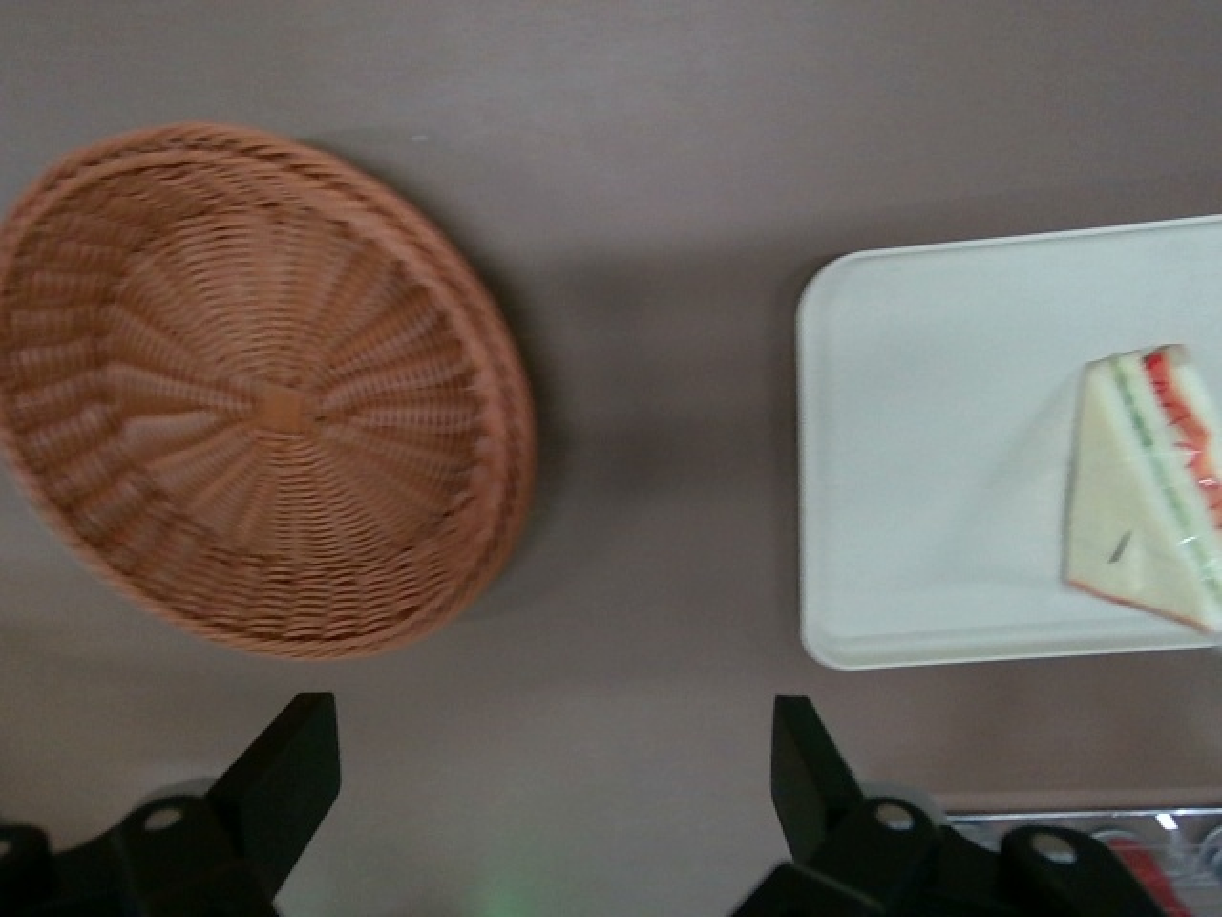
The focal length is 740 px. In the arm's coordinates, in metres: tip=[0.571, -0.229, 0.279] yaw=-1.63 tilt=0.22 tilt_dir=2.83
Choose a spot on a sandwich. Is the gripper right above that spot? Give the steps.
Sandwich: at (1152, 488)
Where the gripper would land: (617, 379)
Gap right in the image ≈ 0.309 m
Gap up in the image ≈ -0.064 m
Image right, in the arm's axes = (cos(yaw), sin(yaw)) = (cos(-1.63), sin(-1.63)) = (-0.059, -0.998)
Image up, in the arm's axes = (-sin(yaw), cos(yaw)) = (0.998, -0.059)
Move = gap right × image right + gap up × image up = 0.309 × (-0.059, -0.998) + (-0.064) × (0.998, -0.059) = (-0.082, -0.305) m
New position = tip + move = (0.571, -0.229) + (-0.082, -0.305) = (0.489, -0.534) m
Distance to move = √((-0.082)² + (-0.305)²) = 0.316 m
Lined up (within 0.02 m)? 0.316 ≥ 0.02, so no
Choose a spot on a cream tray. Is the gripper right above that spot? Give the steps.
Cream tray: at (917, 440)
Where the gripper would land: (617, 379)
Gap right in the image ≈ 0.171 m
Gap up in the image ≈ -0.036 m
Image right, in the arm's axes = (cos(yaw), sin(yaw)) = (cos(-1.63), sin(-1.63)) = (-0.059, -0.998)
Image up, in the arm's axes = (-sin(yaw), cos(yaw)) = (0.998, -0.059)
Move = gap right × image right + gap up × image up = 0.171 × (-0.059, -0.998) + (-0.036) × (0.998, -0.059) = (-0.046, -0.169) m
New position = tip + move = (0.571, -0.229) + (-0.046, -0.169) = (0.525, -0.398) m
Distance to move = √((-0.046)² + (-0.169)²) = 0.175 m
Lined up (within 0.02 m)? 0.175 ≥ 0.02, so no
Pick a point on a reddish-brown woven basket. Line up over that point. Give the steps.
Reddish-brown woven basket: at (268, 390)
Where the gripper would land: (617, 379)
Gap right in the image ≈ -0.198 m
Gap up in the image ≈ -0.004 m
Image right, in the arm's axes = (cos(yaw), sin(yaw)) = (cos(-1.63), sin(-1.63)) = (-0.059, -0.998)
Image up, in the arm's axes = (-sin(yaw), cos(yaw)) = (0.998, -0.059)
Move = gap right × image right + gap up × image up = -0.198 × (-0.059, -0.998) + (-0.004) × (0.998, -0.059) = (0.008, 0.198) m
New position = tip + move = (0.571, -0.229) + (0.008, 0.198) = (0.579, -0.031) m
Distance to move = √(0.008² + 0.198²) = 0.198 m
Lined up before moving (within 0.02 m)? 0.198 ≥ 0.02, so no
